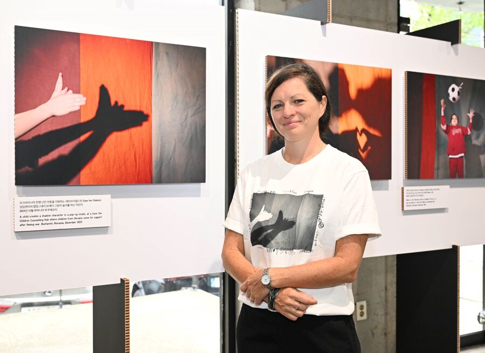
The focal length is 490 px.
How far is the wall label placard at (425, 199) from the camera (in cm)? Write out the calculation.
Opposite edges: (401, 198), (449, 197)
True size ≈ 30.2 cm
Size in pixels = sqrt((449 - 401)^2 + (198 - 197)^2) = 48 px
Distance from the camera = focal length * true size / size in pixels = 490 * 30.2 / 48 = 308.3 cm
